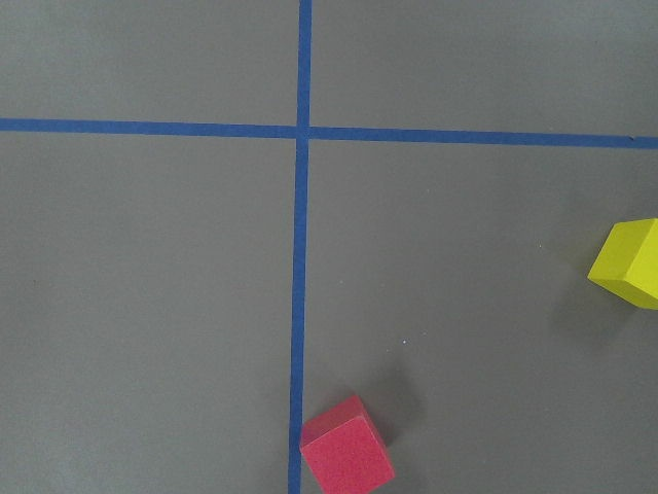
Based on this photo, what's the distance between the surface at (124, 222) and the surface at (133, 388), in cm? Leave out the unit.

12.9

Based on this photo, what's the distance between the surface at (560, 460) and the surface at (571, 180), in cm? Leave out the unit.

22.3

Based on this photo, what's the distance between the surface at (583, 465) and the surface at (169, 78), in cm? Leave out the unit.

45.0

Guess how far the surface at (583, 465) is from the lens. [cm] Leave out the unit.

37.8

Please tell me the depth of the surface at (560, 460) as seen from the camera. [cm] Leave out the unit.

37.8

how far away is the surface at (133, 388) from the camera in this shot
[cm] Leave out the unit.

37.2

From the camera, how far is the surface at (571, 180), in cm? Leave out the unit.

38.3

